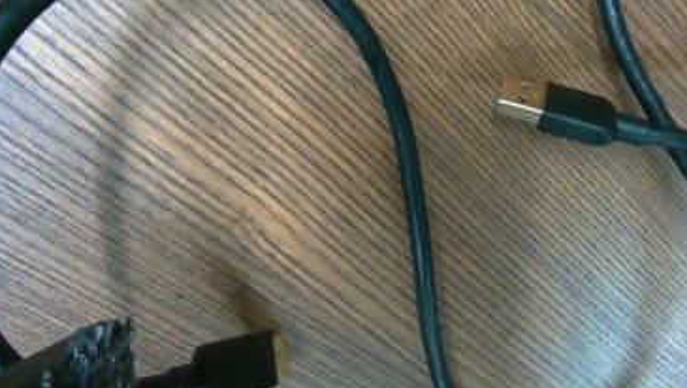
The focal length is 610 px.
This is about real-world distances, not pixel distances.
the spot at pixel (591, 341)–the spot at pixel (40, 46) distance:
18 centimetres.
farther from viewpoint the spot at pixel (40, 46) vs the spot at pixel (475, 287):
The spot at pixel (475, 287).
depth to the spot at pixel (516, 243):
18 centimetres.
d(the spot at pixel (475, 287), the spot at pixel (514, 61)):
7 centimetres.
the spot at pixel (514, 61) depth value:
16 centimetres.
